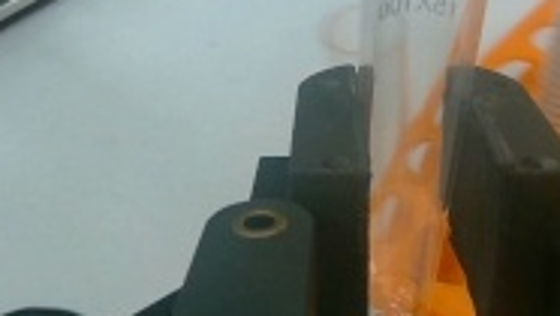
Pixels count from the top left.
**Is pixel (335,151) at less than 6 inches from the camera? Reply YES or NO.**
YES

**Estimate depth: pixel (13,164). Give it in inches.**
Close to 11.9 inches.

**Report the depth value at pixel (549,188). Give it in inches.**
Its depth is about 2.9 inches.

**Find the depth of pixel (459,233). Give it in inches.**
I'd estimate 3.6 inches.

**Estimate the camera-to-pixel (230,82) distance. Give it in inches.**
12.2 inches or so.

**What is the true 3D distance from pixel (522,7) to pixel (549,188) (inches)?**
10.0 inches

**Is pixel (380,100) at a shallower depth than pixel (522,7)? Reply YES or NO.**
YES

